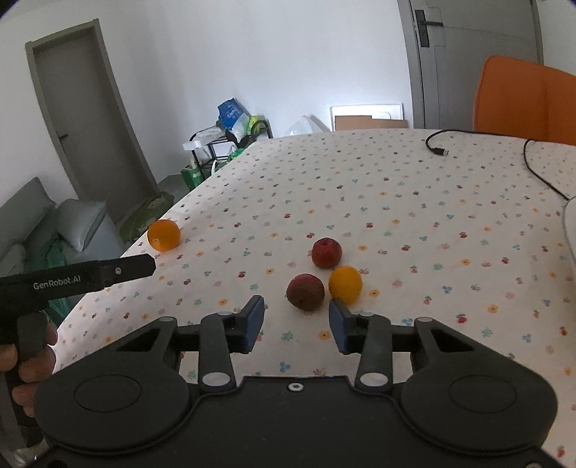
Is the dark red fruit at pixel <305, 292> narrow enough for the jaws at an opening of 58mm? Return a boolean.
True
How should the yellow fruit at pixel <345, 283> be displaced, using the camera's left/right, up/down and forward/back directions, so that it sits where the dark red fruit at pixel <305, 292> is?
Left: 27mm, down: 6mm, forward: 2mm
